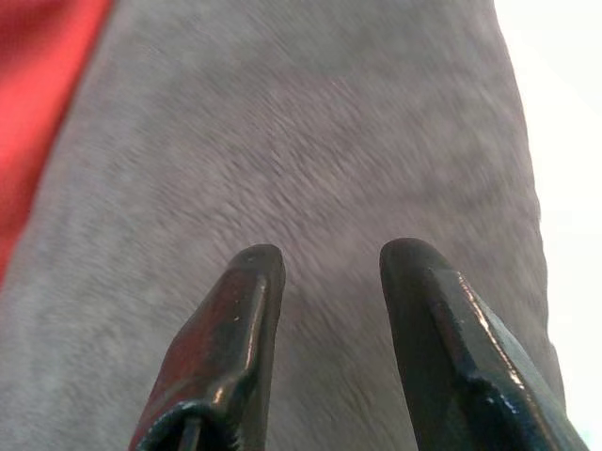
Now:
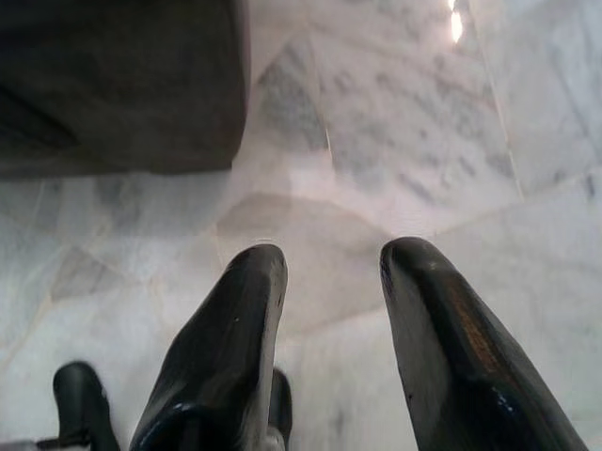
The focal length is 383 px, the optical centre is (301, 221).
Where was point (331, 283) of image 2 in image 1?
out of view
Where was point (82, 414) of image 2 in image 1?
out of view
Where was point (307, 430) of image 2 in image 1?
out of view
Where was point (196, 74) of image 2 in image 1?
out of view
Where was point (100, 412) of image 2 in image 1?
out of view
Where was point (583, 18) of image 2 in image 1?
out of view
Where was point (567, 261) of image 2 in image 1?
out of view
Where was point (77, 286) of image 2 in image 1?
out of view
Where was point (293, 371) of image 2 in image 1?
out of view
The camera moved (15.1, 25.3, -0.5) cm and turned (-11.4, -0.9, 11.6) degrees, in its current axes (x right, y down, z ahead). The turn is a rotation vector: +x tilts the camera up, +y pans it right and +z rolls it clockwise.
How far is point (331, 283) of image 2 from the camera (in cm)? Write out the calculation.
Match in image 1: out of view, so can't triangulate
Depth by eye ≈ 65.9 cm
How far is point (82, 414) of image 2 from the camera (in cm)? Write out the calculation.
Match in image 1: out of view, so can't triangulate
Depth by eye ≈ 59.0 cm
